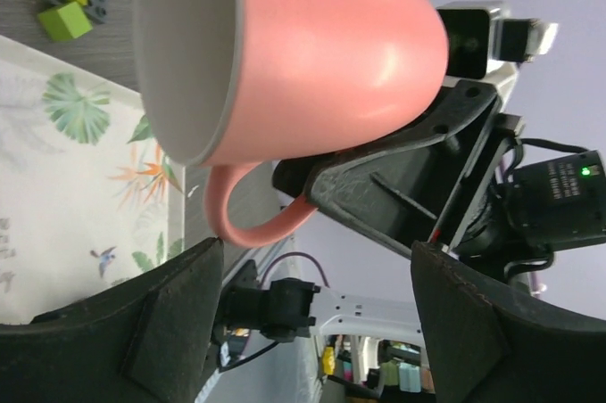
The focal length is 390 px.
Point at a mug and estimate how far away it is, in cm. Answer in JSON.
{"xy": [292, 65], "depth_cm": 10.0}
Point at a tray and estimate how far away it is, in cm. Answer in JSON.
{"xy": [62, 192], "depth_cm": 33.9}
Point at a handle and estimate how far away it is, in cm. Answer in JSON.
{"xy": [268, 233], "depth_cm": 15.4}
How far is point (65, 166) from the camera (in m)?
0.342
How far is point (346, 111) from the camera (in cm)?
12.2
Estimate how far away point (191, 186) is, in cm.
53.3
